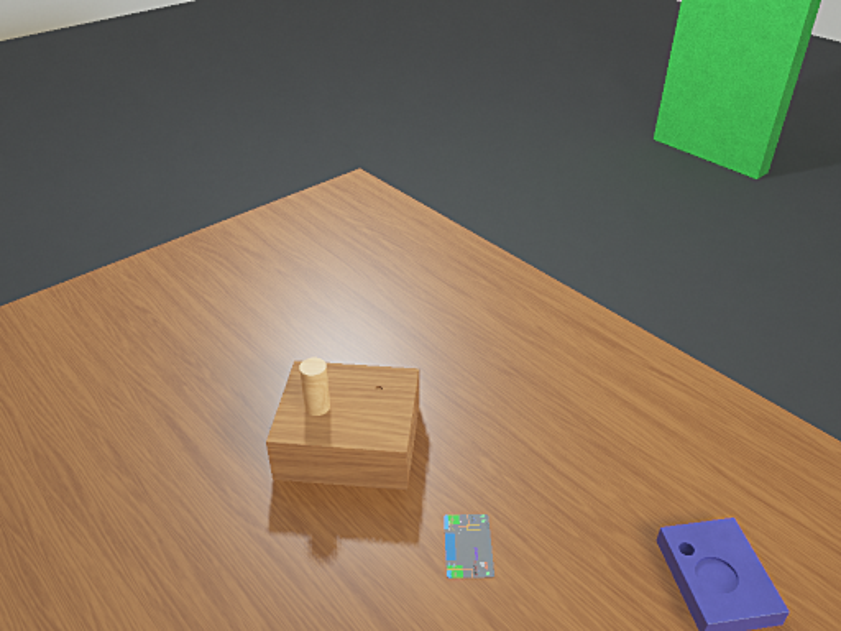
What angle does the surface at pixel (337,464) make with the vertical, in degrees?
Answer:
0
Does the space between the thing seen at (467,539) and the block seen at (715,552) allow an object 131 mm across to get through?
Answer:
yes
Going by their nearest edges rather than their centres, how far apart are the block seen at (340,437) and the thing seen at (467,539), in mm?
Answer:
61
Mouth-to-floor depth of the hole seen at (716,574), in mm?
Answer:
4
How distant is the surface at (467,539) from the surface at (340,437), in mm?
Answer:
194
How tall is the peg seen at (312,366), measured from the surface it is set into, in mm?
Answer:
69
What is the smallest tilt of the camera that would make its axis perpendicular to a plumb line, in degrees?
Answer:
38
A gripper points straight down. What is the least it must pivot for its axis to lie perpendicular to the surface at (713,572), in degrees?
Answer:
0
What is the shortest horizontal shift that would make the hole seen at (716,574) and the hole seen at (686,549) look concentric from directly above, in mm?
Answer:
41
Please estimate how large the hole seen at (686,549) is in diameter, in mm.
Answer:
18
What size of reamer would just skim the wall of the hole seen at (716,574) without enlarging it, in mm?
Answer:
46
